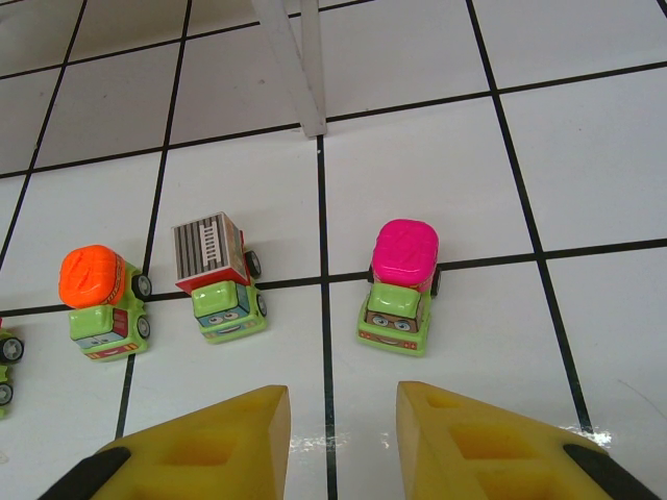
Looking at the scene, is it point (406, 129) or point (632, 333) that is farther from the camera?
point (406, 129)

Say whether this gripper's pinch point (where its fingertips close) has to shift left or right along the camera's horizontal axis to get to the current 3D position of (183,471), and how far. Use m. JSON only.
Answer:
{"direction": "left", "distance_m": 0.023}

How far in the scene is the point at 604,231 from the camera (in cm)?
18.5

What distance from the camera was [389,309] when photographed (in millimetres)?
159

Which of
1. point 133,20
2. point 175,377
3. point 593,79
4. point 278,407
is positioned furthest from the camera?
point 133,20

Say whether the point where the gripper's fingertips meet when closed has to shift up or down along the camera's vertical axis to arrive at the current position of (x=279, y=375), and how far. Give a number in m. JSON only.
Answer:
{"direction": "down", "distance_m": 0.021}

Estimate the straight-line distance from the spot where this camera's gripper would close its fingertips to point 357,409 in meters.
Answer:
0.088

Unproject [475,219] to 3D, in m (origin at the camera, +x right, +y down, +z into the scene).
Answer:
(0.069, -0.017, 0.199)

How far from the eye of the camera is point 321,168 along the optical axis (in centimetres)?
22.9

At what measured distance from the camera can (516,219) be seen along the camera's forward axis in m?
0.196

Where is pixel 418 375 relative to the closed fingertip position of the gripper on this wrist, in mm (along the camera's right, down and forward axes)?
(34, 17, 82)

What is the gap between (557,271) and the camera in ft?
0.597

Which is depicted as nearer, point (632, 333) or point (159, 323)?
point (632, 333)

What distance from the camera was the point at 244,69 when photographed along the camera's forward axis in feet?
0.901

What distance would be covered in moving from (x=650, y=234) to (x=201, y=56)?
28.9 cm

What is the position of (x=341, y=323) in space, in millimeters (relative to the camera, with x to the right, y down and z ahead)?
(4, 32, 191)

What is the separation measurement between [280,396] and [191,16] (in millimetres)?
325

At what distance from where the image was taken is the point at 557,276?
7.13 inches

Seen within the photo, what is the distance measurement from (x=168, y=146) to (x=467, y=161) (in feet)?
0.594

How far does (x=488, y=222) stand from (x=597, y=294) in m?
0.055

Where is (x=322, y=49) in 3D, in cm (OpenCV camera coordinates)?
(-0.7, -13.4, 26.8)

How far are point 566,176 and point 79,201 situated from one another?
27.8cm

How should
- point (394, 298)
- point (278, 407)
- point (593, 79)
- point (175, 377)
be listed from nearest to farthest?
point (278, 407), point (394, 298), point (175, 377), point (593, 79)

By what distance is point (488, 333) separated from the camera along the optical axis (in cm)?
17.7

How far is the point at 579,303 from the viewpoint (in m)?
0.175

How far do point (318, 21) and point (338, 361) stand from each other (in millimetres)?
227

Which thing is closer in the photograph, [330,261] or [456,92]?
[330,261]
